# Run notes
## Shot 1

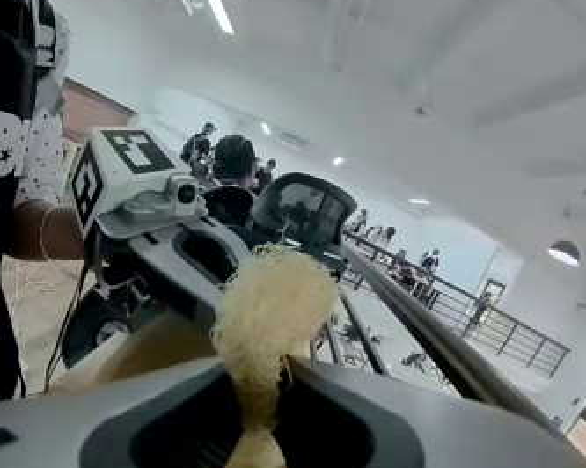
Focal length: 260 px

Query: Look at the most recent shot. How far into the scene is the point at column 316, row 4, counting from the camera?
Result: 276cm
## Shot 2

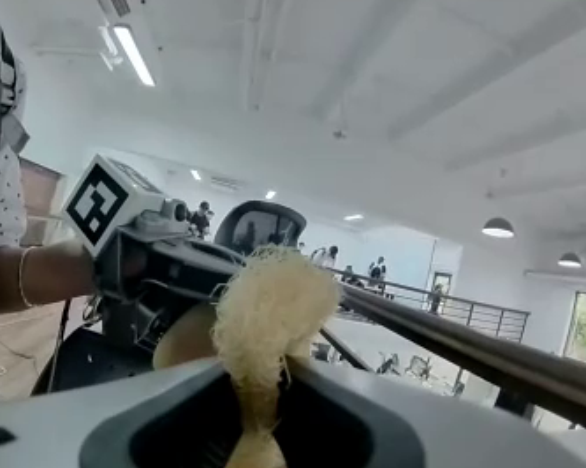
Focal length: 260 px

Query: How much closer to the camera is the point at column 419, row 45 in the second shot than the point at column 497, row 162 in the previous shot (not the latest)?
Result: 143cm
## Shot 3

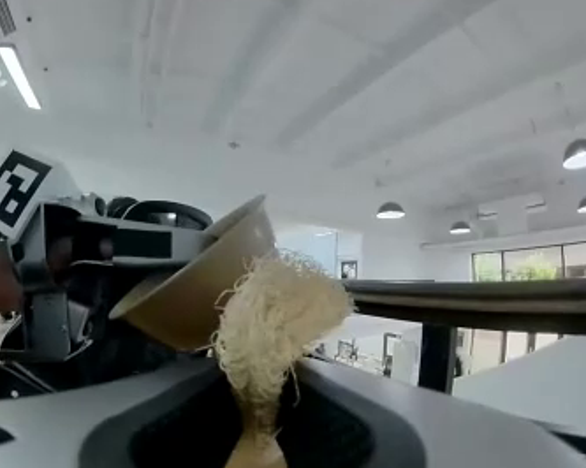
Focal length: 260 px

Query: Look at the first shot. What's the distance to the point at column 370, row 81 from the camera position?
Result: 404cm
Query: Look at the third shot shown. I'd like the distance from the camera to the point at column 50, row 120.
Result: 314cm
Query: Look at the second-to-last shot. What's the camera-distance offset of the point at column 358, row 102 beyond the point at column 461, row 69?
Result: 117cm
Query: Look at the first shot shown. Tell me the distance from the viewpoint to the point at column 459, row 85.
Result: 327cm
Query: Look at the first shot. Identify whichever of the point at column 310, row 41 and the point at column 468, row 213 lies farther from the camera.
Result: The point at column 468, row 213
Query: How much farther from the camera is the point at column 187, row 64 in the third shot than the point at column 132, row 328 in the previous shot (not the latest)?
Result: 274cm
